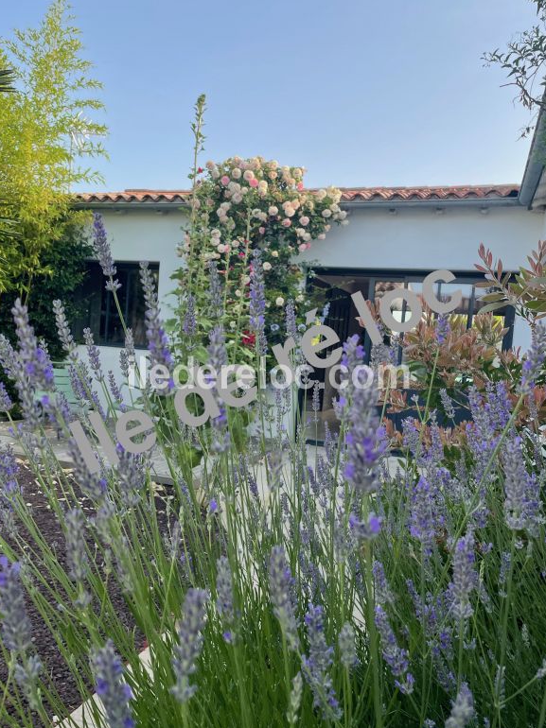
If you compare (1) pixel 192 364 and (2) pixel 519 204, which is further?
(2) pixel 519 204

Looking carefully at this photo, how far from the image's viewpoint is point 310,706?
3.33ft

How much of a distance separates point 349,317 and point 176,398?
30.6 feet

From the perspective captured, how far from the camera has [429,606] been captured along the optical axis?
1.33 meters

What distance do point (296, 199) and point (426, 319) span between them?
4955 mm

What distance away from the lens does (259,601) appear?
4.41 ft

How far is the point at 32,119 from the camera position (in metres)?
7.68

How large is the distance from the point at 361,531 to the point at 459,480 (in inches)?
56.3

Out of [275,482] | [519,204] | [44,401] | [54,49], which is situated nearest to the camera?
[44,401]

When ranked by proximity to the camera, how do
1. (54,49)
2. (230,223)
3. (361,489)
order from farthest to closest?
(54,49), (230,223), (361,489)

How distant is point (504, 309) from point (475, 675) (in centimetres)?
681

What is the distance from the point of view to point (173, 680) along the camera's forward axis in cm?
102

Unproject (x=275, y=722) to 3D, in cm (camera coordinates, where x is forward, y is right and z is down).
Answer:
(100, 1, 67)

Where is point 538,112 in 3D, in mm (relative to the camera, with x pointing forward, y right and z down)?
(4234, 2058, -1944)

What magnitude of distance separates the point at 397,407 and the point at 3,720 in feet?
6.94

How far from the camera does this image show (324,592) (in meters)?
1.38

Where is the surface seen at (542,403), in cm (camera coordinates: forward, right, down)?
(239, 119, 17)

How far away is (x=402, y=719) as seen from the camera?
1.25 m

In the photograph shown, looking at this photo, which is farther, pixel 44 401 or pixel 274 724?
pixel 274 724

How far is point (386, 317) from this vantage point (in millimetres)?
1639

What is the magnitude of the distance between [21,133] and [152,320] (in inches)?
324

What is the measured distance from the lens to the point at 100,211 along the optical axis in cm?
864

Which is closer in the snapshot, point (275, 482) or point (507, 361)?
point (275, 482)
